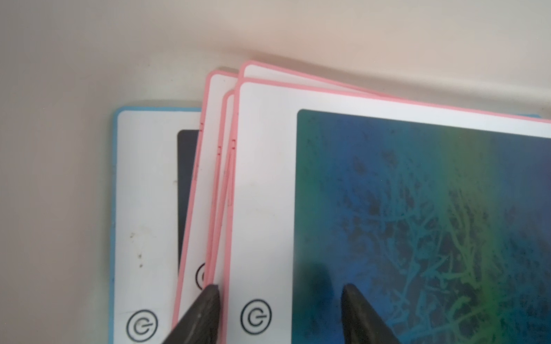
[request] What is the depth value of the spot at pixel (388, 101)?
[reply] About 11.8 cm.
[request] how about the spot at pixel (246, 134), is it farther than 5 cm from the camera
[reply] Yes.
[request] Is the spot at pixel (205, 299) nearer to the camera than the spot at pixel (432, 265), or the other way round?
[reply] The spot at pixel (205, 299).
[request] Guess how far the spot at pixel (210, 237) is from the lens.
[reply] About 11.1 cm.
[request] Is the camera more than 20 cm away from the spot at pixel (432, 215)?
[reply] No.
